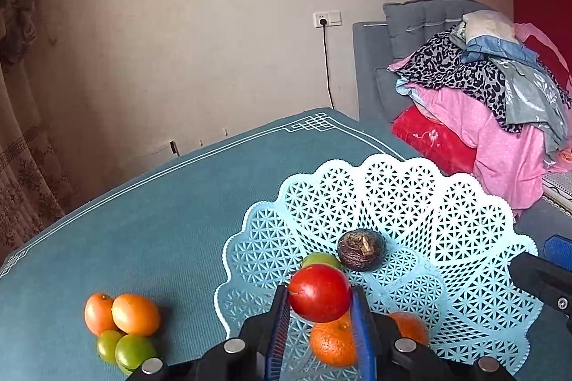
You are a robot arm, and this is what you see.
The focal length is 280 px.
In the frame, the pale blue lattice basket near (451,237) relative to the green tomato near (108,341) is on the right.
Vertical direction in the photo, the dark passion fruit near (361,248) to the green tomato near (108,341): down.
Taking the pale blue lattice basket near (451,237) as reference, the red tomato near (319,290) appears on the left side in the photo.
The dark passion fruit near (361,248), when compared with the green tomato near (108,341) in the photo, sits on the right.
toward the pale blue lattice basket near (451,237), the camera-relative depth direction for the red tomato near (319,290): farther
